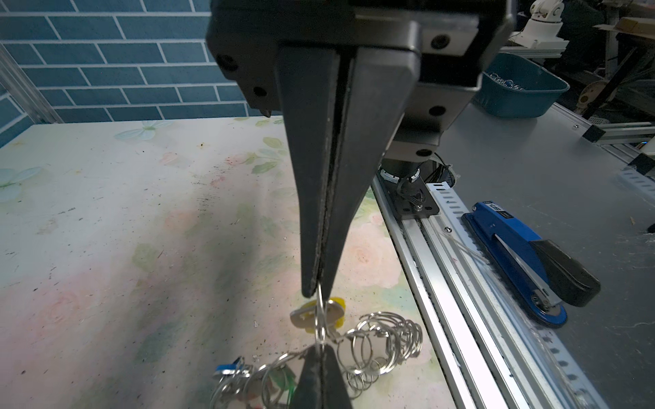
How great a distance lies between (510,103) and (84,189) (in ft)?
2.891

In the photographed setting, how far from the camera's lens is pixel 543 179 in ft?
1.375

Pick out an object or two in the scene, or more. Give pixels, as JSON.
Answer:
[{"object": "yellow-tagged key", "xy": [334, 312]}]

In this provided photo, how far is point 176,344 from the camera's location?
0.236m

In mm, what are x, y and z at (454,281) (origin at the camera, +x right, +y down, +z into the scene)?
(171, 67, 287)

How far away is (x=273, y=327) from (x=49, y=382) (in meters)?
0.211

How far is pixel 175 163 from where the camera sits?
0.428m

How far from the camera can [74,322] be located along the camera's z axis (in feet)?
0.812

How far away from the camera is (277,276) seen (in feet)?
0.939

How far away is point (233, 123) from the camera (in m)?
0.525

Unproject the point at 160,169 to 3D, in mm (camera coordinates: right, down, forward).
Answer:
(-288, -93, 417)

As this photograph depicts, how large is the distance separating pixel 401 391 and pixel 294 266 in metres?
0.167

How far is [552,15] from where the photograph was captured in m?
0.852

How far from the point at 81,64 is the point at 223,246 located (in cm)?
55.0

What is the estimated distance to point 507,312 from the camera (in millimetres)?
262

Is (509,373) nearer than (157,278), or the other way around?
(509,373)

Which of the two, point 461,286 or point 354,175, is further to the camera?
point 461,286

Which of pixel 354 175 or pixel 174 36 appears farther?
pixel 174 36
